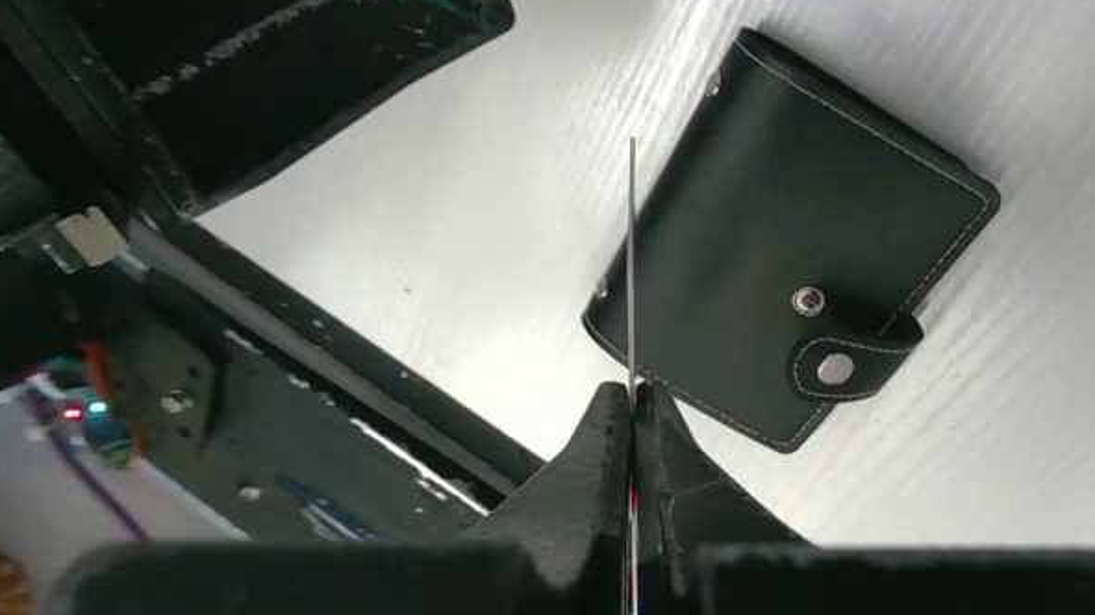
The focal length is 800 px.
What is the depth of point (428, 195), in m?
0.277
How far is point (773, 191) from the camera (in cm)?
21.3
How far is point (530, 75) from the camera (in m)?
0.244
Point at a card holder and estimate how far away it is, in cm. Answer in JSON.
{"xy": [810, 212], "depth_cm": 21.2}
